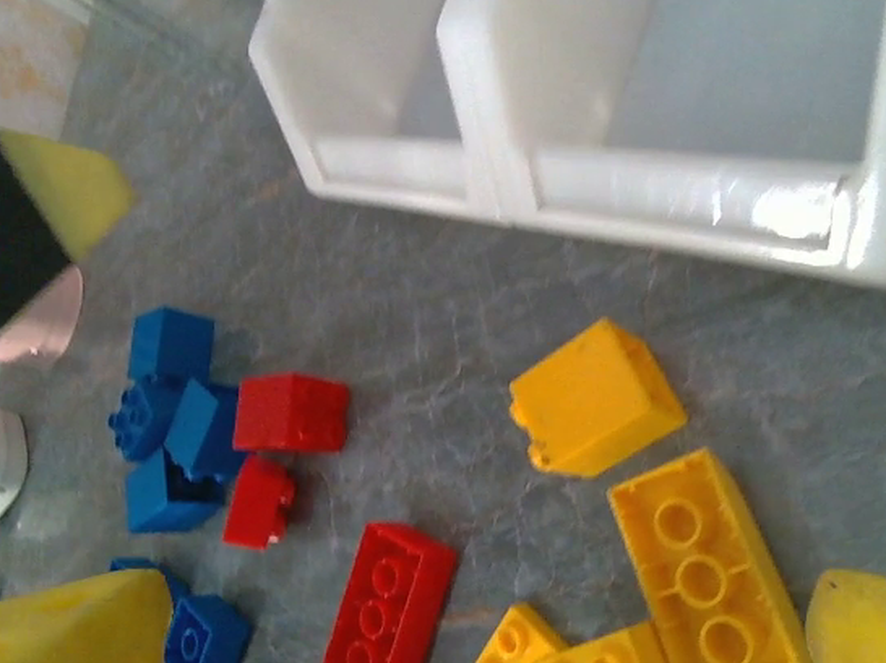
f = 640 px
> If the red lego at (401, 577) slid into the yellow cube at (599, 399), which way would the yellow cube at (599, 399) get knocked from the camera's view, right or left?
Right.
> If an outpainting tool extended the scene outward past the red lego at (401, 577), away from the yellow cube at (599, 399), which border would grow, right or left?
Left.
